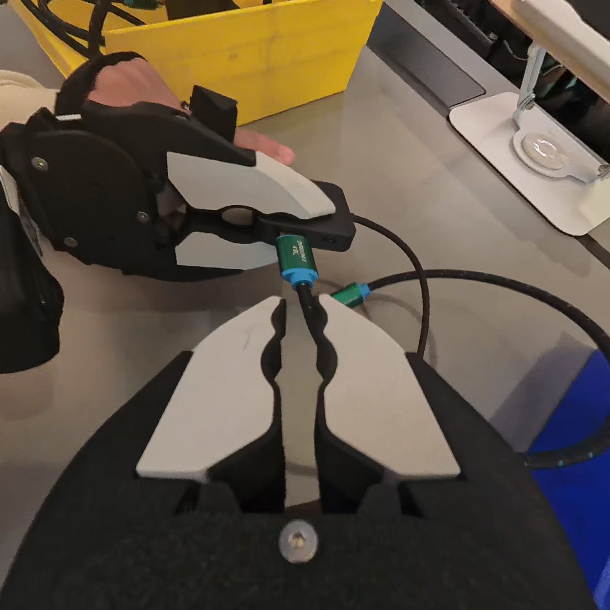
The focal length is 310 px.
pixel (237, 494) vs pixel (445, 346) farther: Pixel (445, 346)
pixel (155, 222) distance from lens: 171 millimetres
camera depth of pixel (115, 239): 169 millimetres
